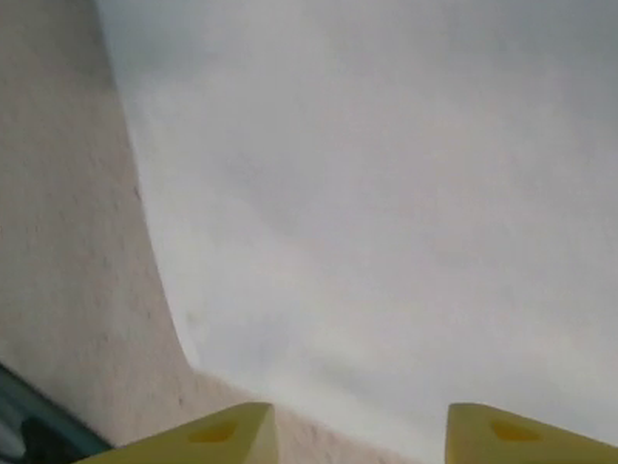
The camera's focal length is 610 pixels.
Question: What depth would a depth sensor at the camera report for the white t-shirt at (504, 109)?
Answer: Around 18.2 cm

Question: Is the white t-shirt at (504, 109) to the gripper's left or to its right?
Answer: Right

Question: Quick one: in the hand's frame, is the white t-shirt at (504, 109) up or down from the tool line, and how far?
Answer: Up 1.8 cm

